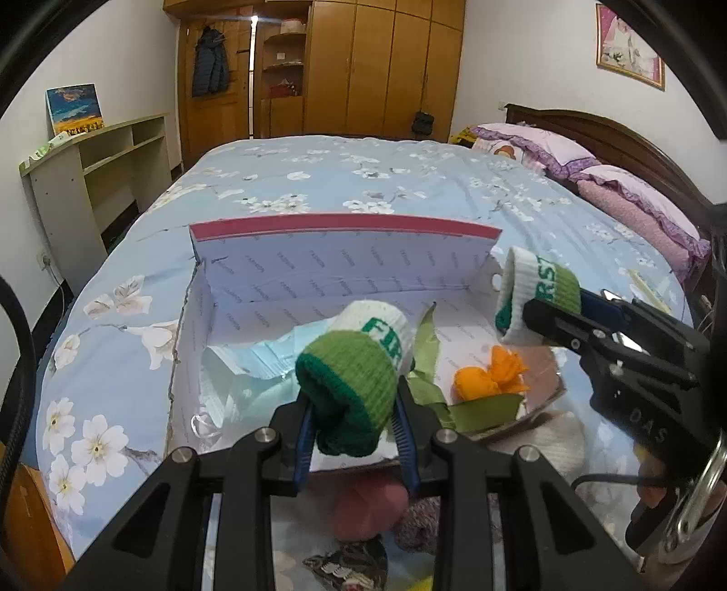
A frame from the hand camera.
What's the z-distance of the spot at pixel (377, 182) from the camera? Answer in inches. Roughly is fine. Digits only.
23

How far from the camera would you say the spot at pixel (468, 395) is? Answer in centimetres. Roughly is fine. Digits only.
19

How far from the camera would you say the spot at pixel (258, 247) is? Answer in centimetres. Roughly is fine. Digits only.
21

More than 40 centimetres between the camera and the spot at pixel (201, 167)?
yes

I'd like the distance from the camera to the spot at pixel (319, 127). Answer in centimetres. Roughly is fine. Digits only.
233

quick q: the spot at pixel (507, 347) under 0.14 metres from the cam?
no

